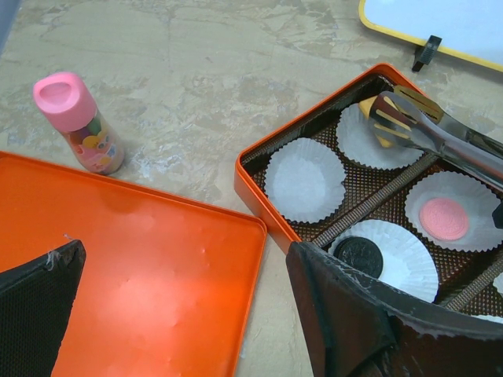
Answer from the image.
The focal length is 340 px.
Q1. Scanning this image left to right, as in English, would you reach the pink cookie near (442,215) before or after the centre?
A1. after

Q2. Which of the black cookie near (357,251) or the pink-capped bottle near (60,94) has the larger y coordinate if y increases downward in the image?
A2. the black cookie

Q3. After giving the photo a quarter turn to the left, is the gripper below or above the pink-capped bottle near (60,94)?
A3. above

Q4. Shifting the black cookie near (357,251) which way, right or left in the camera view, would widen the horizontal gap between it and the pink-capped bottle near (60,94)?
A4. right

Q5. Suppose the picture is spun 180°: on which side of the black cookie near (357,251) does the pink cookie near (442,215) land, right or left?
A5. left

